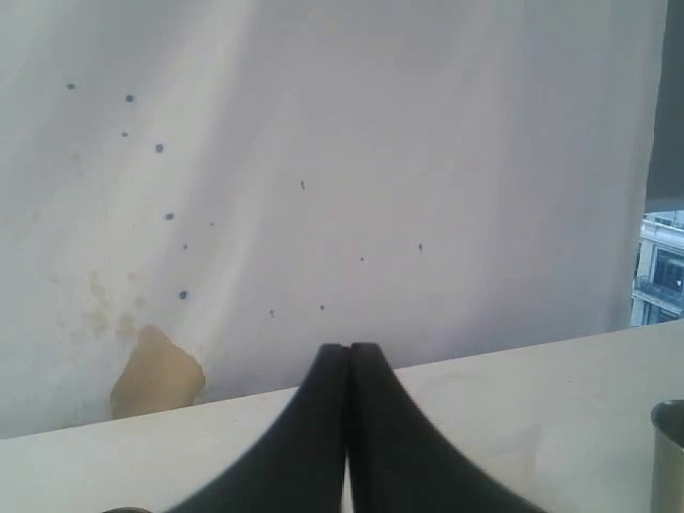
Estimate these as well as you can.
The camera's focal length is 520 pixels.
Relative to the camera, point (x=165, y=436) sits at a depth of 0.623 meters.
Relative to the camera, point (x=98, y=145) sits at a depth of 0.602 meters.
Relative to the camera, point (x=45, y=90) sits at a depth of 0.573 meters.
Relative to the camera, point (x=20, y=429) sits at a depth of 0.644 meters.
